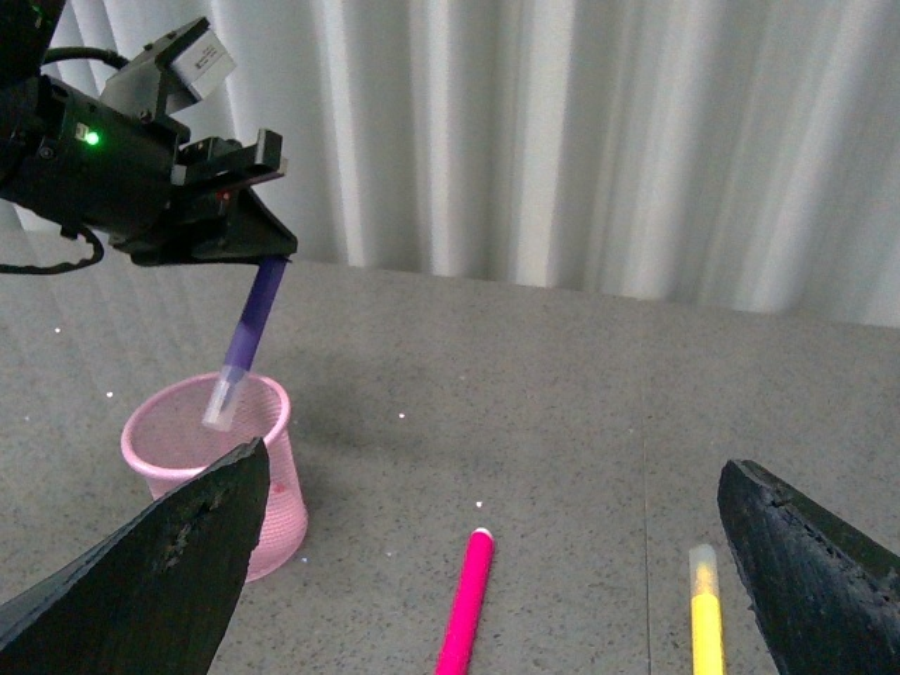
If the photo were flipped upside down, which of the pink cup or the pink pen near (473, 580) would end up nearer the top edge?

the pink pen

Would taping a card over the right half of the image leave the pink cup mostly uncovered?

yes

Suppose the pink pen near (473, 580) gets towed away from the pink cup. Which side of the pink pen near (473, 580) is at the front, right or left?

right

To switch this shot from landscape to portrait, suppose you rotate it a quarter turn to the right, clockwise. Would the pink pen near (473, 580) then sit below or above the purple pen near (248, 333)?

below

